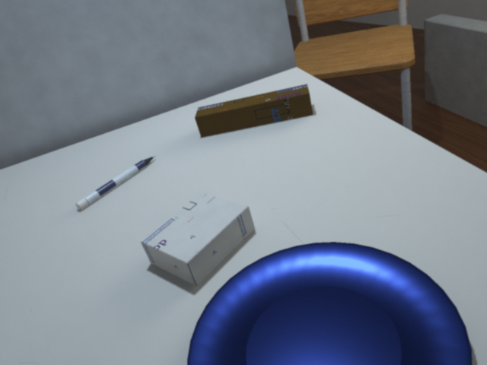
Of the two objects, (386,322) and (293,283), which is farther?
(293,283)

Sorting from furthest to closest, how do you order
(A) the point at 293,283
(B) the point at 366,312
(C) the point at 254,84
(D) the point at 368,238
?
(C) the point at 254,84
(D) the point at 368,238
(A) the point at 293,283
(B) the point at 366,312

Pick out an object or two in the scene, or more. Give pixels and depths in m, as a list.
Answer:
- marker [112,183]: 0.641 m

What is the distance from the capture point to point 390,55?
1389 millimetres

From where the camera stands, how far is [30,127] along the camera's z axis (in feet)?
2.750

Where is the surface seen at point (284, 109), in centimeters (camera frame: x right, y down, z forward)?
(6.7, -11.9, 68.9)

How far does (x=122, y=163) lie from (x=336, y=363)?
510 mm

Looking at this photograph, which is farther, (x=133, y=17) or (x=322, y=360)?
(x=133, y=17)

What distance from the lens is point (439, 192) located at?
1.500 feet

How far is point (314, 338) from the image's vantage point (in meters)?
0.340

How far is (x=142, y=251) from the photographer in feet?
1.633

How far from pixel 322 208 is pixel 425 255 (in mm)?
128

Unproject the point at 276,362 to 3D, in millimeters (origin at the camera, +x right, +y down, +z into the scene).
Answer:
(26, 140, 330)

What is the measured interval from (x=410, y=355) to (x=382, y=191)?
0.703 feet

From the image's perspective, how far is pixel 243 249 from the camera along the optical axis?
0.458 m

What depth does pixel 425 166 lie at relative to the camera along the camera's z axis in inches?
19.80

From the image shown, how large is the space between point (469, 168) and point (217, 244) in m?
0.297

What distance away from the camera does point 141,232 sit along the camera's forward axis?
53.1 centimetres
